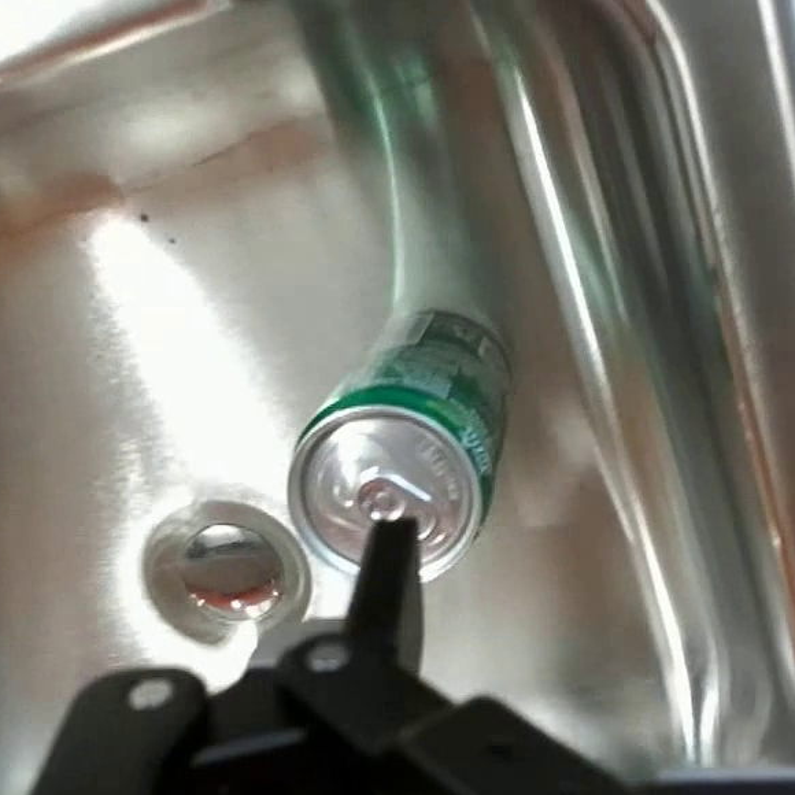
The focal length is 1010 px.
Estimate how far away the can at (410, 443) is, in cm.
26.6
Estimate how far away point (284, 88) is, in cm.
30.2
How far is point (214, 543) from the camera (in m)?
0.369
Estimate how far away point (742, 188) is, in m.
0.223
